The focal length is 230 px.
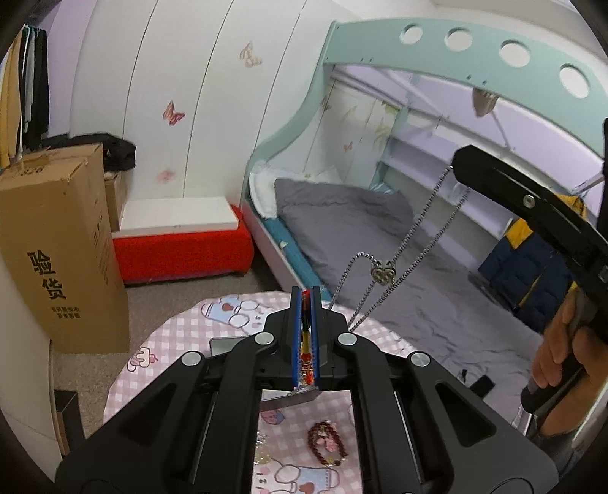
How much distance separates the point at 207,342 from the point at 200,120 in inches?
44.94

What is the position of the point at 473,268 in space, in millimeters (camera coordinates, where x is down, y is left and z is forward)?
(237, -1151, 1299)

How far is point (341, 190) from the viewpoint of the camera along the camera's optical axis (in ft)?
4.697

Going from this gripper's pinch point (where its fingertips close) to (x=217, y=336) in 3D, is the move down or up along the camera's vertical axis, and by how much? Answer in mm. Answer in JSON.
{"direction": "down", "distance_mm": 127}

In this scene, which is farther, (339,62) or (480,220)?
(480,220)

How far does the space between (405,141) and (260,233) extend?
1.326 m

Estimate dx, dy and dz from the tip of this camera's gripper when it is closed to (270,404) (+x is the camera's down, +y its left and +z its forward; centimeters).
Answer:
(17.3, 4.2, 9.8)

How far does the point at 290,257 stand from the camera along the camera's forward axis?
1.039 meters

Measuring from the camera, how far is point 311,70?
115.8cm

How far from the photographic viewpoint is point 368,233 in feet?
4.012

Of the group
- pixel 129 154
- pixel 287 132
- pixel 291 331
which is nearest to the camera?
pixel 291 331

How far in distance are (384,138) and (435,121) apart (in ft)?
1.510

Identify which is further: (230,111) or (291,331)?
(230,111)

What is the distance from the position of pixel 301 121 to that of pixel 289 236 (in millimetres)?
724

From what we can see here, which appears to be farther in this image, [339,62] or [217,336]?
[339,62]

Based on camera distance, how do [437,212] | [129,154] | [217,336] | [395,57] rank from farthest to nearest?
1. [437,212]
2. [129,154]
3. [395,57]
4. [217,336]

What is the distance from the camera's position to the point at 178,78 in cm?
84.9

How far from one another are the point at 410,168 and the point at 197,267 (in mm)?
1648

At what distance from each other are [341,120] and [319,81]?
1.157 feet

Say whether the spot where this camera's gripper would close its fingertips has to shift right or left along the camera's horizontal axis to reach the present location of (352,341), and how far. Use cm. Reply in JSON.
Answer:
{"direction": "right", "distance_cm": 1.7}

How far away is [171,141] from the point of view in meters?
1.032

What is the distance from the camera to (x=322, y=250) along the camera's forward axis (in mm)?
1006

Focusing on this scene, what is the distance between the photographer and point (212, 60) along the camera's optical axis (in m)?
0.884

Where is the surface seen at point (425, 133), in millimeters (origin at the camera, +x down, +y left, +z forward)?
(-785, -938, 1550)

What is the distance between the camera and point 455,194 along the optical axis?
1353 mm

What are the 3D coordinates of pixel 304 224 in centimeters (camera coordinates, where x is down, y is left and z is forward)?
(-4.4, 0.4, 112.5)

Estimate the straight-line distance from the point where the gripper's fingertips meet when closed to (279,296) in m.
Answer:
0.324
